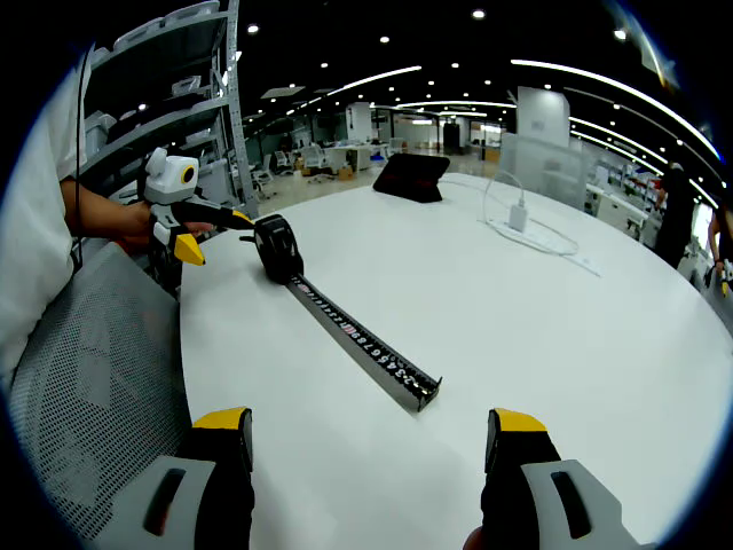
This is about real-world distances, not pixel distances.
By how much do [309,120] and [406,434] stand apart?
6625 mm

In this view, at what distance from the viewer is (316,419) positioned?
16.4cm

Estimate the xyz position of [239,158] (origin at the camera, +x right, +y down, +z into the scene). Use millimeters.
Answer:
(-592, -595, 864)

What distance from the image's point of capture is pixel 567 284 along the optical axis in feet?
0.884

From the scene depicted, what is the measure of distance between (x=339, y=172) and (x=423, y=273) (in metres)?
4.199

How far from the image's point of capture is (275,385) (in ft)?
0.623

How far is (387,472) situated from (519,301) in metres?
0.235

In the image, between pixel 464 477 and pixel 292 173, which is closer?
pixel 464 477

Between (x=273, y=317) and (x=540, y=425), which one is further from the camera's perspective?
(x=273, y=317)

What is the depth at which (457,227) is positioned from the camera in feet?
1.410

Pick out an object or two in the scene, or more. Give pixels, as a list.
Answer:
- mesh chair [80,379]

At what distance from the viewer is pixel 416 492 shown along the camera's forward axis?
0.115 meters

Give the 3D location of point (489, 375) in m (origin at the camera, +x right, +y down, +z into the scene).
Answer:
(0.104, 0.074, 0.184)

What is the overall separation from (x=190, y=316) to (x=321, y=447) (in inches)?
10.62

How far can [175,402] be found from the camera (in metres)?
0.186

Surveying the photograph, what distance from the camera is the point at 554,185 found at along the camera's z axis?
2.575 ft

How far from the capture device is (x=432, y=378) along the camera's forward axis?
17.3 centimetres

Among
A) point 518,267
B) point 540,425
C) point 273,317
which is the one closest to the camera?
point 540,425
